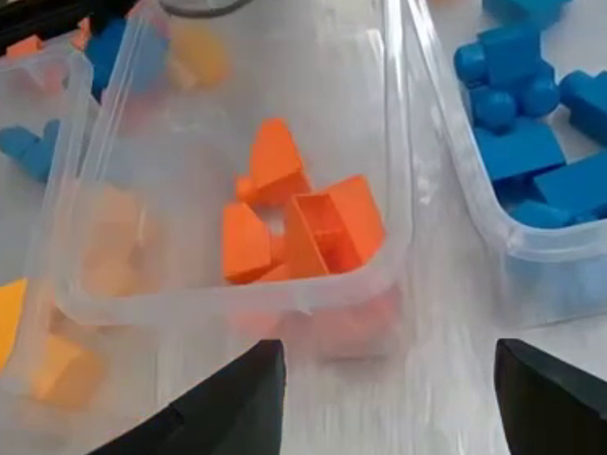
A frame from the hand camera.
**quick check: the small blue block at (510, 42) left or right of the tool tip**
Should be right.

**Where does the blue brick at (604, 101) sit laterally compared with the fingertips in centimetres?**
It's 18.3 cm to the right.

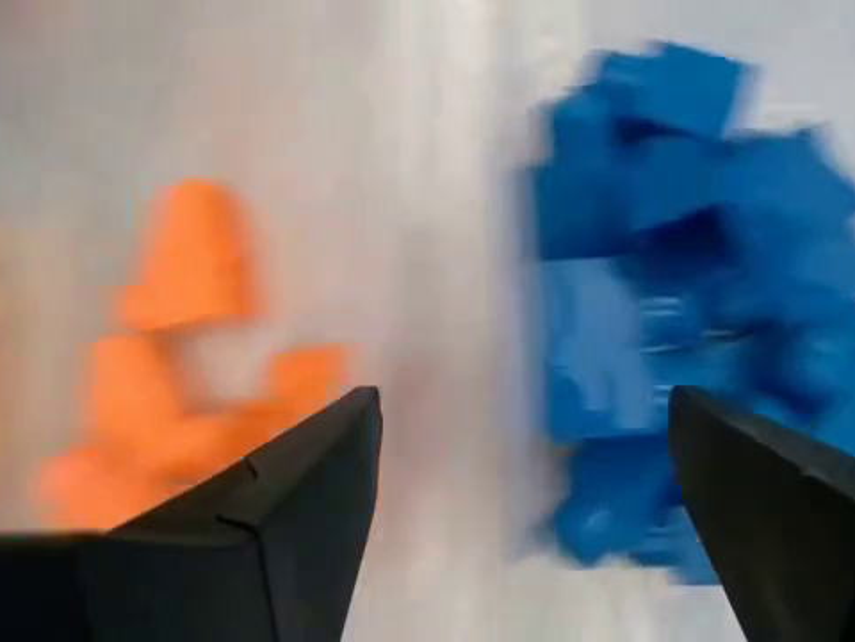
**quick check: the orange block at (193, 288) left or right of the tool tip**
Should be left.

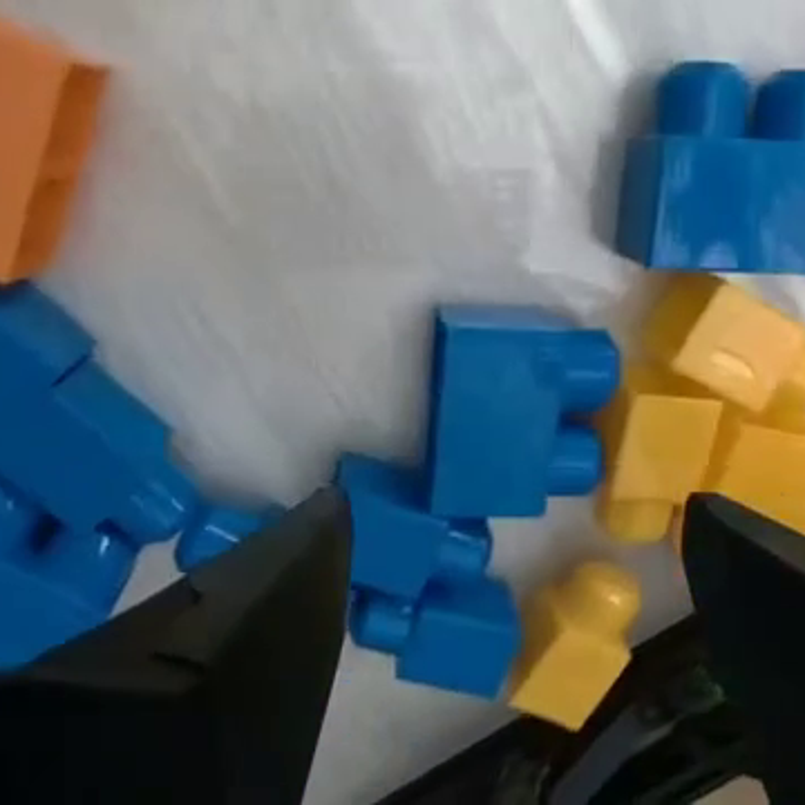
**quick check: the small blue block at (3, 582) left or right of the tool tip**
Should be left.

